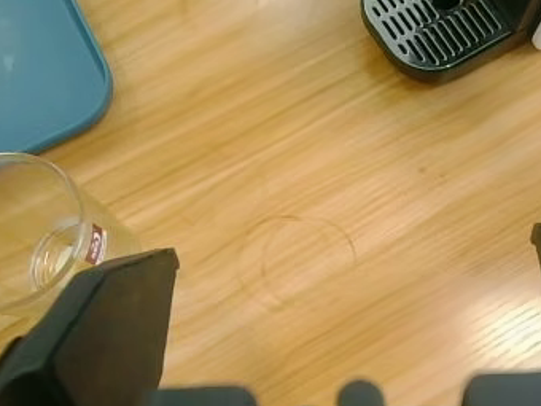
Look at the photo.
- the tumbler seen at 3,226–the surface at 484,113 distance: 0.317m.
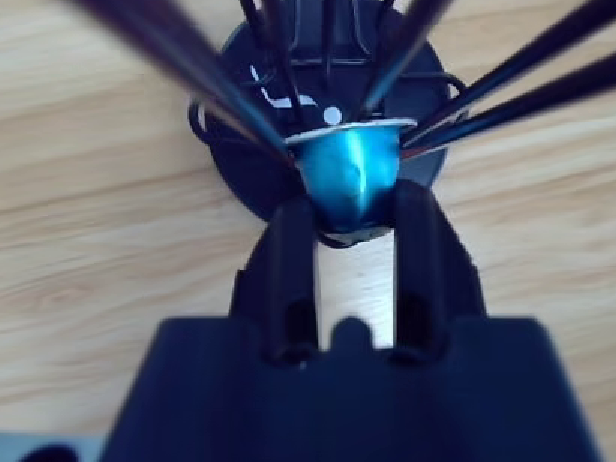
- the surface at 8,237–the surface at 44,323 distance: 0.041m.
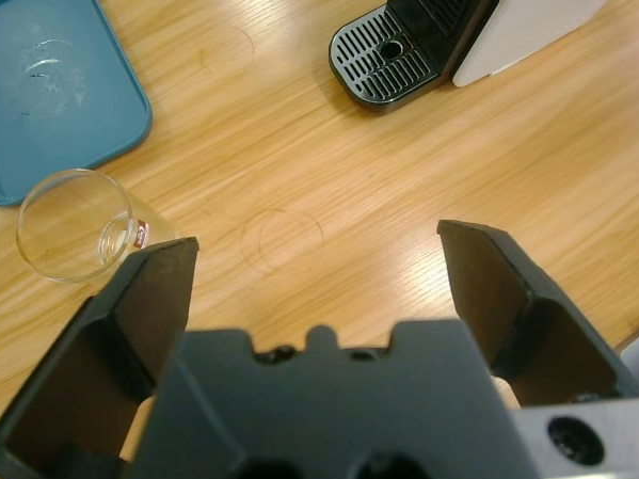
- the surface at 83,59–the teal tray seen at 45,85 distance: 0.044m.
